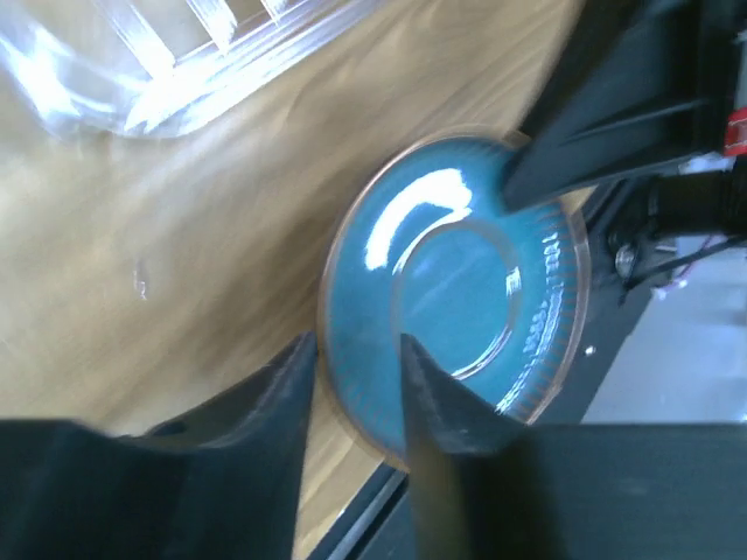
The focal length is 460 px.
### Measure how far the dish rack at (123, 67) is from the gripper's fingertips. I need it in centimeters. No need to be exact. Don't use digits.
Fourteen centimetres

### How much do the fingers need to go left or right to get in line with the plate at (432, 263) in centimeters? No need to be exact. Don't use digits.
Three centimetres right

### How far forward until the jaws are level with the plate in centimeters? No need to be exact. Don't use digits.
Five centimetres

